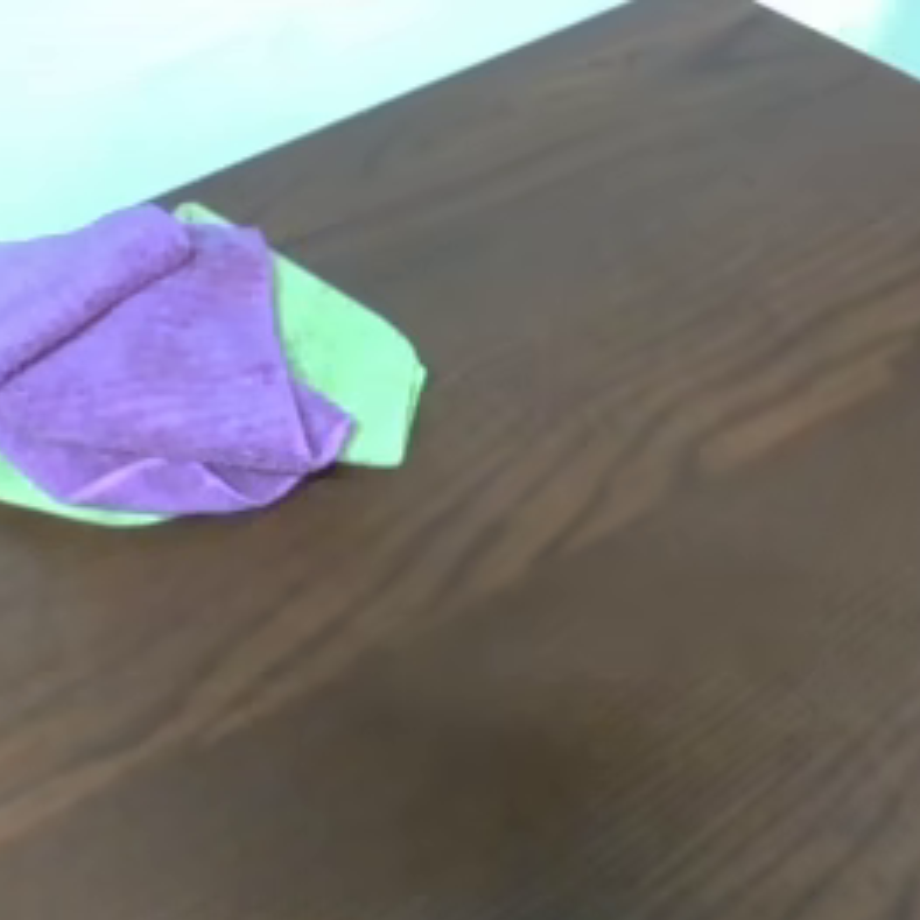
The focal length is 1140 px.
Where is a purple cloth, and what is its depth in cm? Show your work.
Position in the image: (89, 337)
Opposite edges: (71, 235), (141, 509)
Span in pixels = sqrt((141 - 71)**2 + (509 - 235)**2) = 283 px
Actual span ~ 12.2 cm
Depth = focal length * actual span / span in pixels = 1140 * 12.2 / 283 = 49.1 cm
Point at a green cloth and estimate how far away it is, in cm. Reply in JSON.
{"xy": [351, 355], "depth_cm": 48.5}
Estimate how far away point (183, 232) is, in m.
0.46
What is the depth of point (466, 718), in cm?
40.0
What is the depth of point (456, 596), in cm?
43.4
